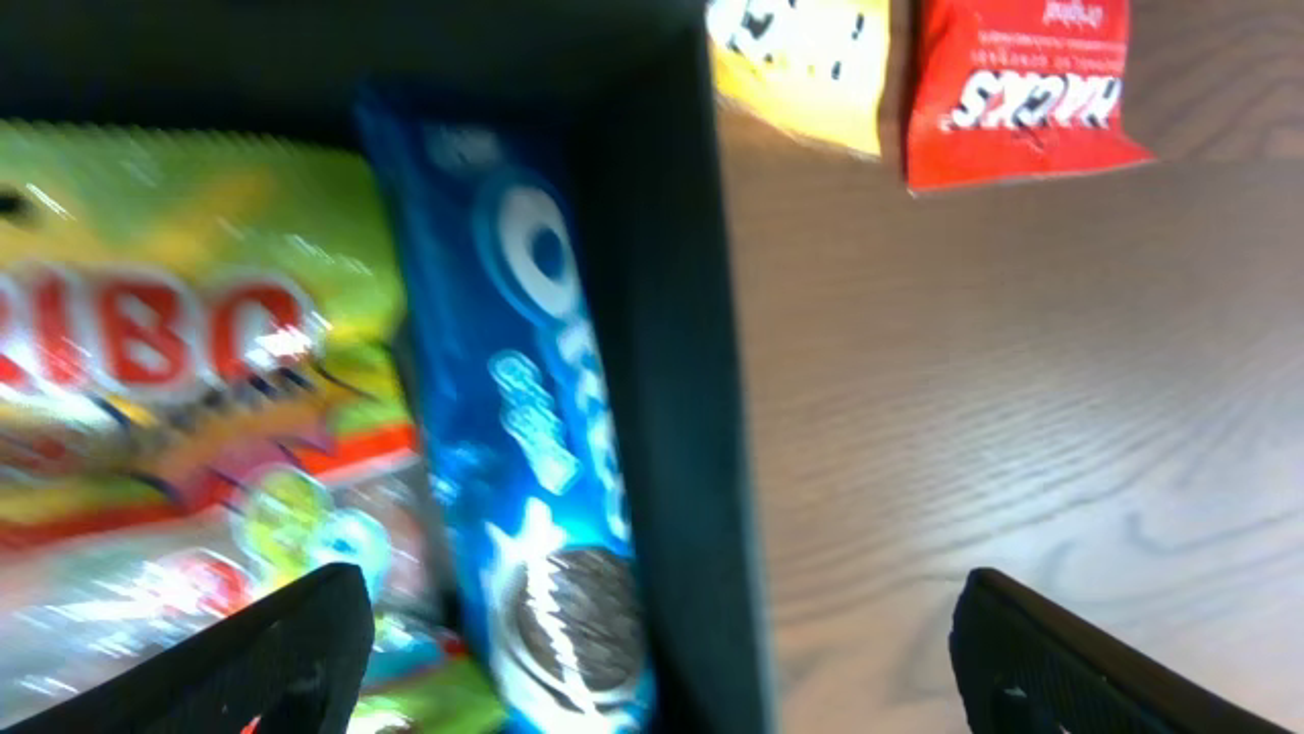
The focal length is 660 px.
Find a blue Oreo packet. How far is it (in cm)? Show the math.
Location: (514, 410)
Edge pixels: (424, 428), (604, 391)
Apparent size = sqrt((604 - 424)^2 + (428 - 391)^2) = 184 px
True size ≈ 4.1 cm
Depth = focal length * true size / apparent size = 660 * 4.1 / 184 = 14.7 cm
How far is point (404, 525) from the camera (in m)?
0.16
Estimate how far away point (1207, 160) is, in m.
0.35
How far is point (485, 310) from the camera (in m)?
0.14
